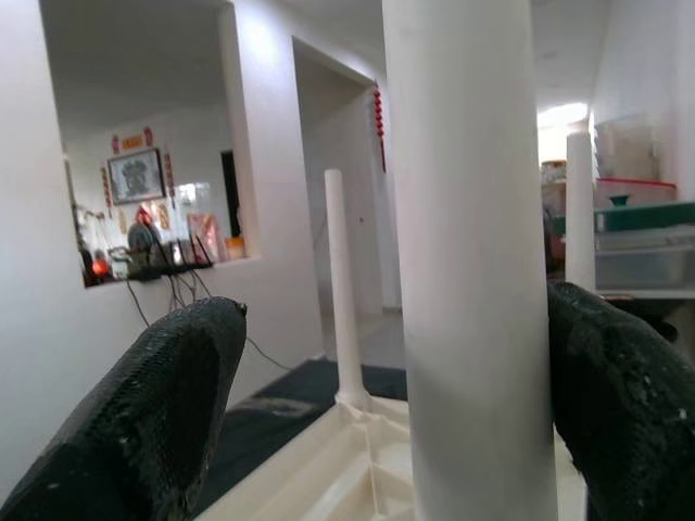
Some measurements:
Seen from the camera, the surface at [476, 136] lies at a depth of 3.0 in.
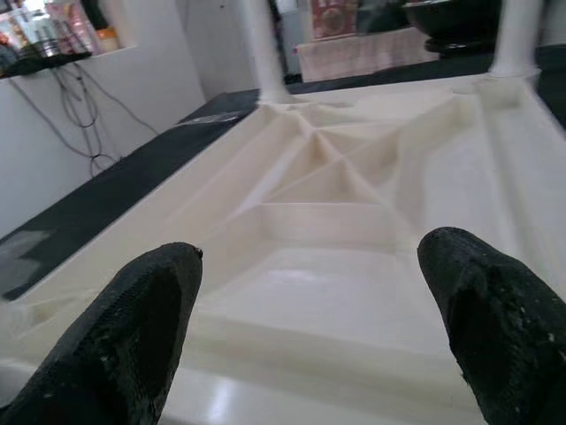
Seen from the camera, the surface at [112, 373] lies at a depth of 2.4 in.
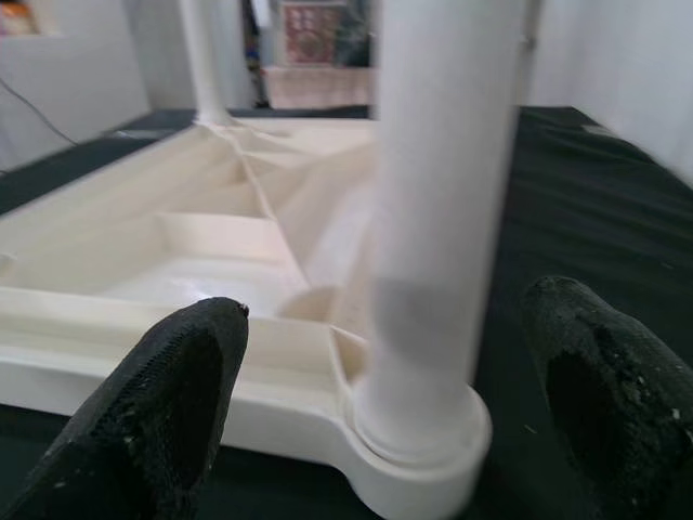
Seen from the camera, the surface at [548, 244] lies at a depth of 13.0 in.
